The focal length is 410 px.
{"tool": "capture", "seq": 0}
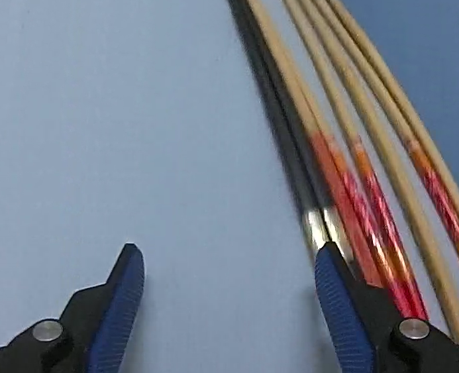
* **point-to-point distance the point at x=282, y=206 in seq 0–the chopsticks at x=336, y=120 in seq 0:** 2 inches
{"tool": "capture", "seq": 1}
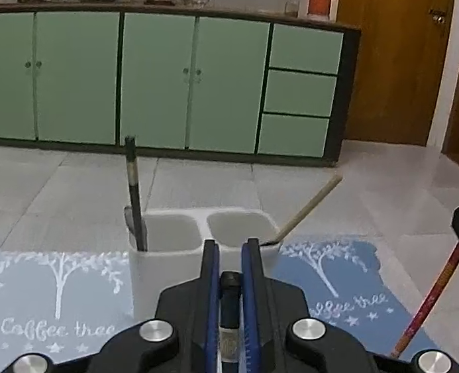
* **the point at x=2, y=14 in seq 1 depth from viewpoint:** 68 inches
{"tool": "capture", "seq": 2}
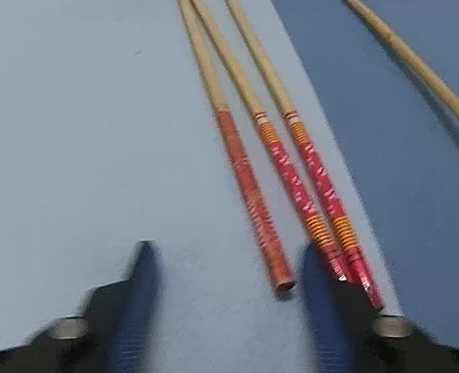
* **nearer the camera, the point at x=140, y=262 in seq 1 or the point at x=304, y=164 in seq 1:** the point at x=140, y=262 in seq 1
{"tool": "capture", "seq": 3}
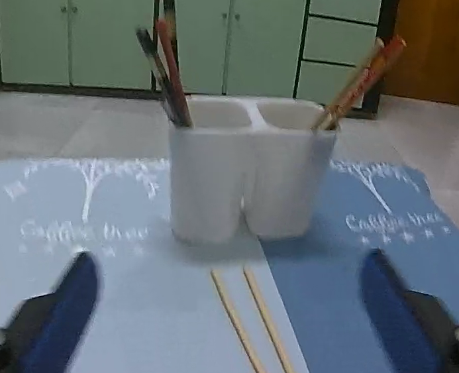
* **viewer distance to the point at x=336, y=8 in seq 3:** 71 inches
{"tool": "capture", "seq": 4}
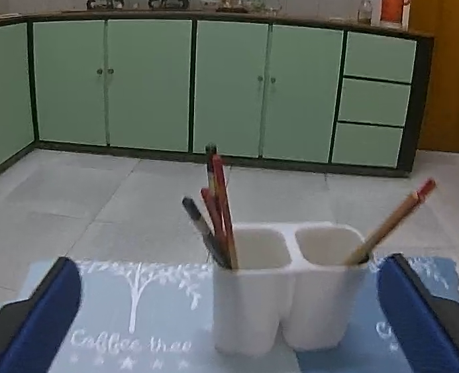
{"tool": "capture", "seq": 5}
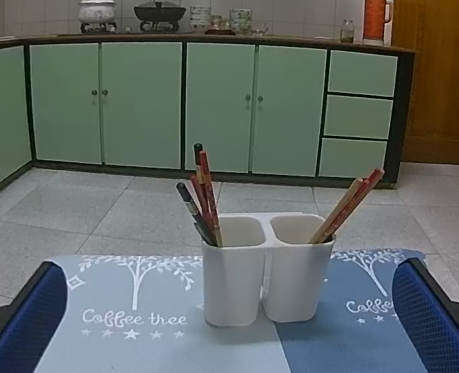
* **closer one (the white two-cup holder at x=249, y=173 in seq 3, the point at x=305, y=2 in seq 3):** the white two-cup holder at x=249, y=173 in seq 3
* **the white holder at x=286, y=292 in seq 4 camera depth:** 15 inches
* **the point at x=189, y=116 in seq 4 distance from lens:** 81 inches
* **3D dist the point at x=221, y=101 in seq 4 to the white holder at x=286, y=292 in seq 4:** 68 inches
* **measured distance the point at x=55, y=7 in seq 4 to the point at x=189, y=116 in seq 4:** 51 inches
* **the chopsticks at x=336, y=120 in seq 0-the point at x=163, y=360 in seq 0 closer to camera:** the point at x=163, y=360 in seq 0
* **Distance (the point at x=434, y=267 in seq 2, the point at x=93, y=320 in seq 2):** 4 inches
